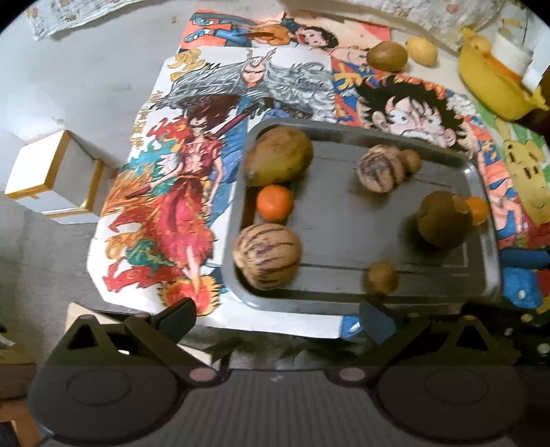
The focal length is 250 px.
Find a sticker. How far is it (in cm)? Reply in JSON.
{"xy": [460, 205], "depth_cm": 19.4}
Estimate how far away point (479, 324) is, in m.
0.072
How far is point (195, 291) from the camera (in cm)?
22.2
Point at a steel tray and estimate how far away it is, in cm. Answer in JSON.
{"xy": [344, 303], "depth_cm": 21.1}
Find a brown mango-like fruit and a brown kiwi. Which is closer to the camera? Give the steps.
Brown mango-like fruit: at (280, 155), depth ≈ 21.1 cm
Brown kiwi: at (387, 55), depth ≈ 28.6 cm
Comparison: 21.1 < 28.6
Closer to the camera: brown mango-like fruit
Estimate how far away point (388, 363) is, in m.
0.063
